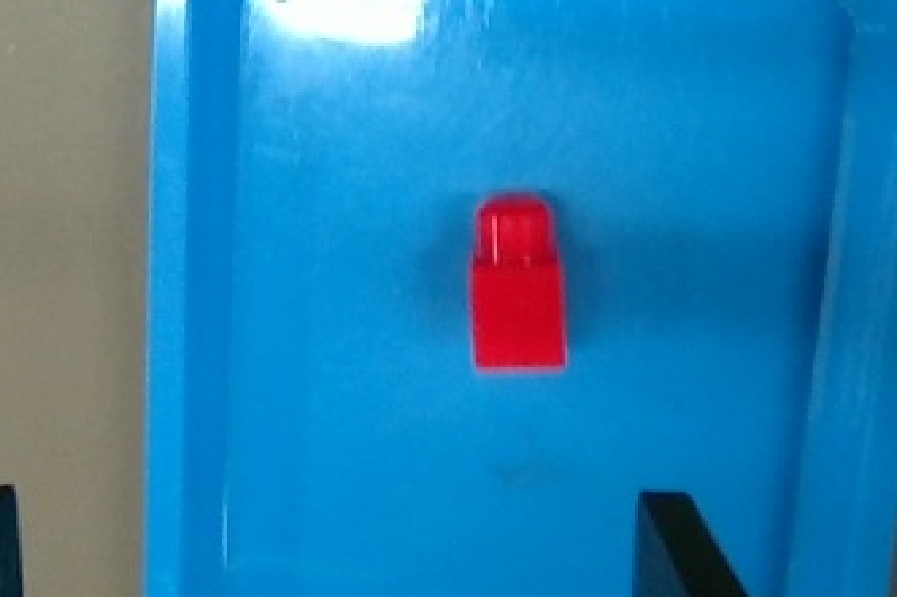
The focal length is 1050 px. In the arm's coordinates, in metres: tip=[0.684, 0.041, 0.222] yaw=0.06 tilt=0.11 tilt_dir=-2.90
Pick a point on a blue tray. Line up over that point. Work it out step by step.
Blue tray: pixel (387, 584)
Going straight down, the gripper lands at: (432, 259)
Offset right in the image ≈ -0.020 m
Offset up in the image ≈ -0.131 m
Image right, in the arm's axes = (cos(yaw), sin(yaw)) = (cos(0.06), sin(0.06)) = (0.998, 0.060)
Image up, in the arm's axes = (-sin(yaw), cos(yaw)) = (-0.060, 0.998)
Move = offset right * image right + offset up * image up = -0.020 * (0.998, 0.060) + (-0.131) * (-0.060, 0.998) = (-0.012, -0.132) m
New position = tip + move = (0.684, 0.041) + (-0.012, -0.132) = (0.672, -0.091) m
Distance to move = sqrt((-0.012)^2 + (-0.132)^2) = 0.133 m
Lined up to begin with (within 0.02 m)? 0.133 >= 0.02, so no
